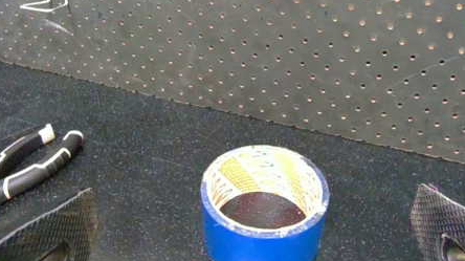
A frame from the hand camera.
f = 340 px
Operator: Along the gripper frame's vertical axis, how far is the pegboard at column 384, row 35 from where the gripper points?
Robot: 3.7 centimetres down
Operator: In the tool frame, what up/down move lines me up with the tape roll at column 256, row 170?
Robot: 12.7 centimetres down
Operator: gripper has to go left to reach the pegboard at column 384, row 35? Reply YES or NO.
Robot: NO
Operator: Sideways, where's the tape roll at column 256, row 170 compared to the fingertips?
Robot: 0.3 centimetres left
